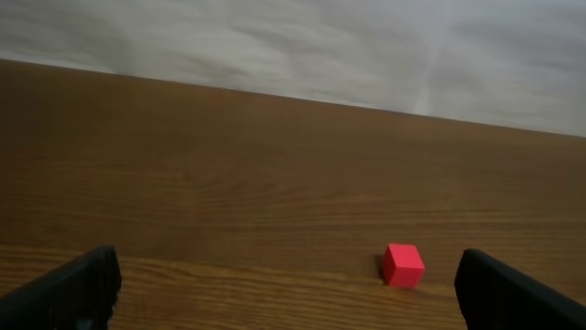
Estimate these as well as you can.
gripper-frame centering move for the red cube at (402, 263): 9.4 cm to the right / 15.7 cm down
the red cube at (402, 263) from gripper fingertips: 24.3 cm
